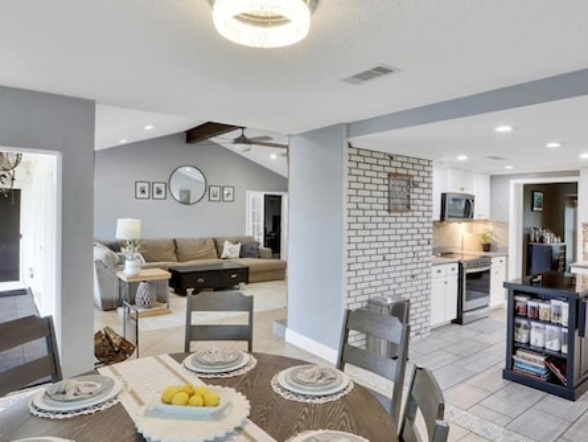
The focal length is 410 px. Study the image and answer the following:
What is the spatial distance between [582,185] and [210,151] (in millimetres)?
7027

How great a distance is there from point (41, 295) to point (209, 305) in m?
4.12

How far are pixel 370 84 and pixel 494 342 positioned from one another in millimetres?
3471

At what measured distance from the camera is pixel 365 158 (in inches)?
163

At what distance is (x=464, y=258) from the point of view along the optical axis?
215 inches

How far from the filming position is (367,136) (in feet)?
12.3

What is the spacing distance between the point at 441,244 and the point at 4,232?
735 cm

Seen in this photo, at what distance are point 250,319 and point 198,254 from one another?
6418 mm

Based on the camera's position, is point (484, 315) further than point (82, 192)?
Yes

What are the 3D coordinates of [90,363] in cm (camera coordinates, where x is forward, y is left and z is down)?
(327, 160, 111)

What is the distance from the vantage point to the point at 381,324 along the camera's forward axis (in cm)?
202

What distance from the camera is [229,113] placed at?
3508mm

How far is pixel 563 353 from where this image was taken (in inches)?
130

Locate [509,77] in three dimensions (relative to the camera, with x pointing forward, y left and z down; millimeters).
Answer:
(2450, -1326, -883)

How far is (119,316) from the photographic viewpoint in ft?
18.5

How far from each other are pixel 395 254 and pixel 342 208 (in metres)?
0.97

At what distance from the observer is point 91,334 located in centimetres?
324

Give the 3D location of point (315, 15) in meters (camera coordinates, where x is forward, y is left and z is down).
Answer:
(1.69, -0.09, -0.87)

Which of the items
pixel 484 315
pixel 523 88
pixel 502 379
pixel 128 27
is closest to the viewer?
pixel 128 27

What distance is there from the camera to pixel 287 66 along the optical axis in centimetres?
235

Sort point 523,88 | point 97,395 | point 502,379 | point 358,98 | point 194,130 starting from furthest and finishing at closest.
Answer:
point 194,130
point 502,379
point 358,98
point 523,88
point 97,395

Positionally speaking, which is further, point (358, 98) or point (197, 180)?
point (197, 180)

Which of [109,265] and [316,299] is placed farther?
[109,265]
